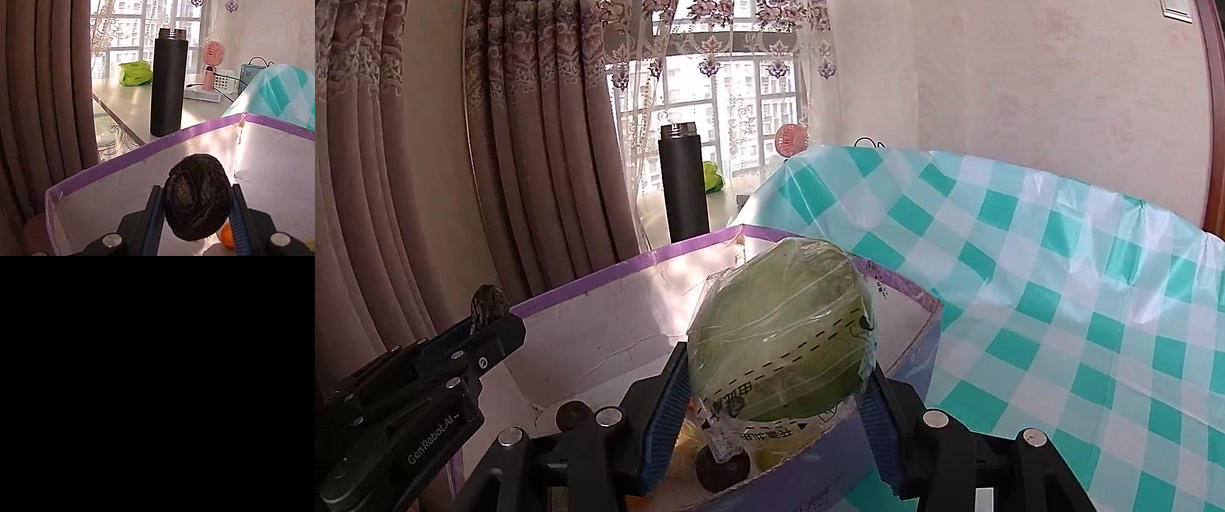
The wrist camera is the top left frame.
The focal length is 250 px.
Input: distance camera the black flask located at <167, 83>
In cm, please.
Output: 47.5
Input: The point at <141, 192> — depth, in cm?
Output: 28.1
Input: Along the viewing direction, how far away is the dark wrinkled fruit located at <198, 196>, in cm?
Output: 10.6
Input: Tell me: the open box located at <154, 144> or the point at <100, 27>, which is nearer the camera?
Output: open box located at <154, 144>
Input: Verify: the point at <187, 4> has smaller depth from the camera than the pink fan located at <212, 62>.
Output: Nope.
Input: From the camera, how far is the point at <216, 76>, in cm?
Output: 87.5
